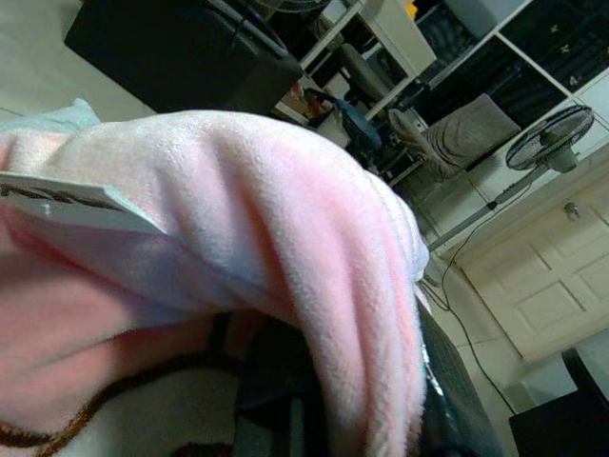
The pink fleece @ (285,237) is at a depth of 6 centimetres.
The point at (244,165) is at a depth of 7 centimetres.
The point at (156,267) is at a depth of 7 centimetres.
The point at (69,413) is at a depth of 9 centimetres.
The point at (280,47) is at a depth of 104 centimetres.
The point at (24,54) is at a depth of 81 centimetres.
